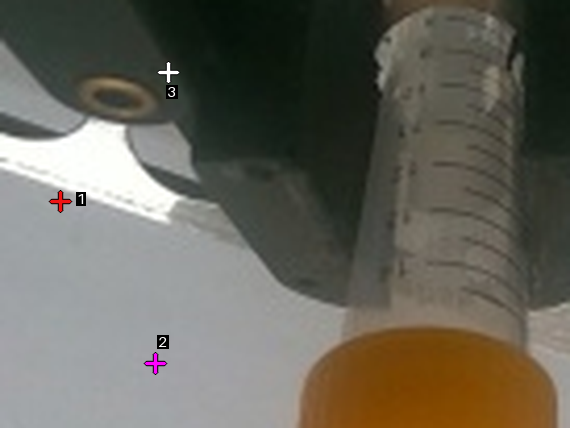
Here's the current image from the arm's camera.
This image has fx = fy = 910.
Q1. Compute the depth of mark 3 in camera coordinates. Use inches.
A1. About 2.9 inches.

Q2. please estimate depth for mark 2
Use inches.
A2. About 10.4 inches.

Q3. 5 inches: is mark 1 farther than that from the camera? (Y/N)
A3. Y.

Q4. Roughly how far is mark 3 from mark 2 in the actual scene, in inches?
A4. About 7.8 inches.

